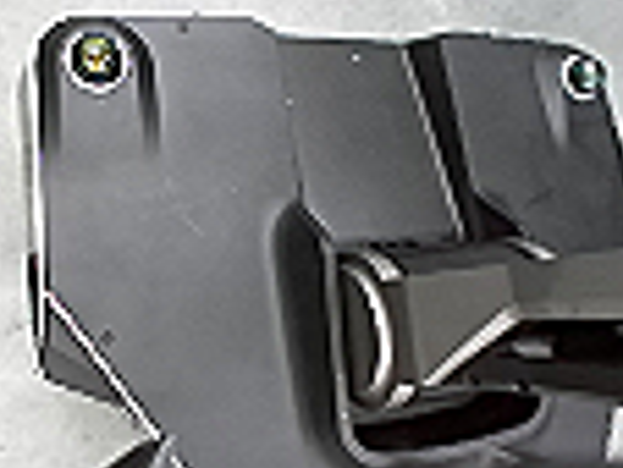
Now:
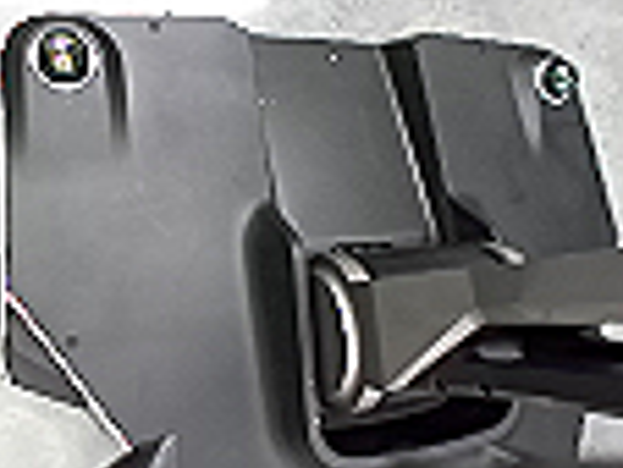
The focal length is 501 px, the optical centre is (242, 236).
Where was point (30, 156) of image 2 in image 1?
[64, 157]
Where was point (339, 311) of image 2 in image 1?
[372, 309]
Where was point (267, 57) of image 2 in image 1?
[292, 57]
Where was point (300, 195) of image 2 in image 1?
[326, 193]
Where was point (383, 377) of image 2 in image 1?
[418, 371]
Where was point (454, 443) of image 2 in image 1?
[490, 437]
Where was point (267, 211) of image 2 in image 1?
[295, 210]
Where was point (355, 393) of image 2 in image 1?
[388, 387]
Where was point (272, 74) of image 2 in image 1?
[298, 74]
